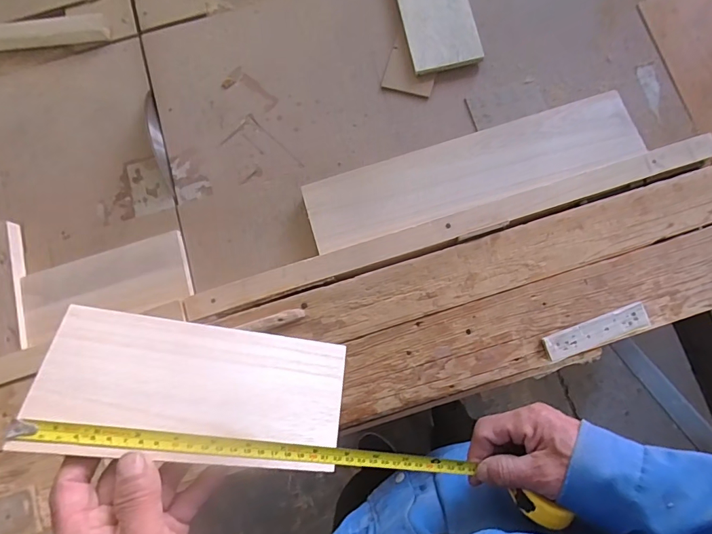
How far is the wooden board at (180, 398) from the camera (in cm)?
32.9
